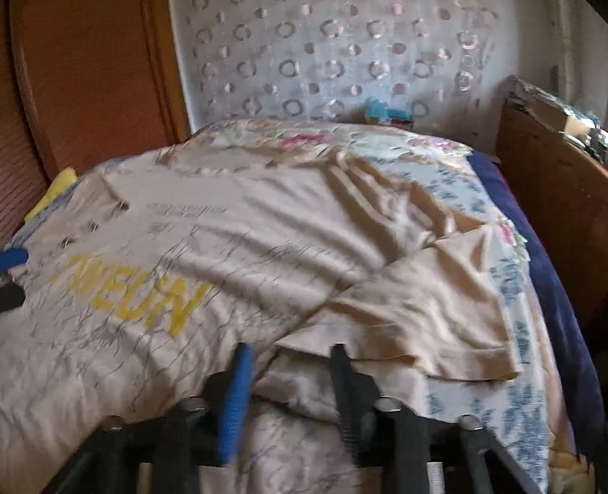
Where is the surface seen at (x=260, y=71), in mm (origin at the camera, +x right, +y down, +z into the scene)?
(-289, -1264, 1779)

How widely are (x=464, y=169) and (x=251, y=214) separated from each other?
3.330 feet

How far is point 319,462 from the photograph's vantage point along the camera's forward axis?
0.301 ft

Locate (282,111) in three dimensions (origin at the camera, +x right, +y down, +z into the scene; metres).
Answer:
(-0.141, -0.990, 1.932)

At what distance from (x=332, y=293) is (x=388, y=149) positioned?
1.011 m

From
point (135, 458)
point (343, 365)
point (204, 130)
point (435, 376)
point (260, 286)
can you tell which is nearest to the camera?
point (135, 458)

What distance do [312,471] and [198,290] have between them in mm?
119

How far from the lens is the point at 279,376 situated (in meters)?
0.121

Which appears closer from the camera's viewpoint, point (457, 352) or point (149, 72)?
point (457, 352)

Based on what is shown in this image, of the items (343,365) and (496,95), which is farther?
(496,95)

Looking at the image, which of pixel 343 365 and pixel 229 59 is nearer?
pixel 343 365

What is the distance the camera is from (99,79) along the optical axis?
74.2cm

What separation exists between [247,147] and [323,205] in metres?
0.174

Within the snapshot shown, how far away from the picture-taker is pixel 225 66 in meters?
1.778

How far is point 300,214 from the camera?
0.733ft

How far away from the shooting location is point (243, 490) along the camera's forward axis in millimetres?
81

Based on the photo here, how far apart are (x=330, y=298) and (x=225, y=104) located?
222.8 centimetres

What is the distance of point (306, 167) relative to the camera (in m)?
0.292

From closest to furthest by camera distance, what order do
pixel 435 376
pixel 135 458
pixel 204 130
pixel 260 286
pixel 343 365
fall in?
pixel 135 458 → pixel 343 365 → pixel 435 376 → pixel 260 286 → pixel 204 130

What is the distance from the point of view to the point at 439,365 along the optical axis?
123 mm

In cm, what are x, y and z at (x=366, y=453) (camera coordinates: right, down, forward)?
(1.7, 5.3, 6.0)

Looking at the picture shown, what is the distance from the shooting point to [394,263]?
0.573ft

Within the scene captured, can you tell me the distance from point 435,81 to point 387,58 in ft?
1.147
